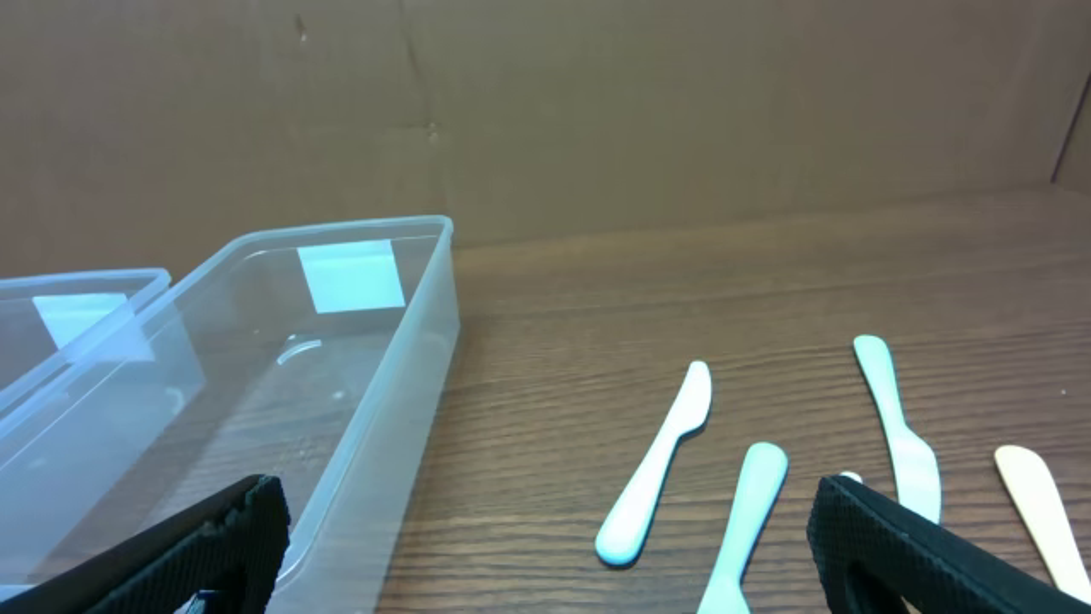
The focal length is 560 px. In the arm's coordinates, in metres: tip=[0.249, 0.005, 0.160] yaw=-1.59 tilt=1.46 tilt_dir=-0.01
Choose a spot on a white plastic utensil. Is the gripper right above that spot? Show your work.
White plastic utensil: pixel (626, 522)
Where the gripper would land: below the image
Error right in the image ≈ 0.026 m
Error up in the image ≈ 0.126 m
Image right, in the arm's axes = (cos(yaw), sin(yaw)) = (cos(-1.59), sin(-1.59)) = (-0.019, -1.000)
Image up, in the arm's axes = (-sin(yaw), cos(yaw)) = (1.000, -0.019)
Move = error right * image right + error up * image up = 0.026 * (-0.019, -1.000) + 0.126 * (1.000, -0.019) = (0.126, -0.028) m
New position = tip + move = (0.249, 0.005) + (0.126, -0.028) = (0.375, -0.023) m
Distance to move = sqrt(0.126^2 + (-0.028)^2) = 0.129 m
Lined up (within 0.02 m)? 0.129 >= 0.02, so no
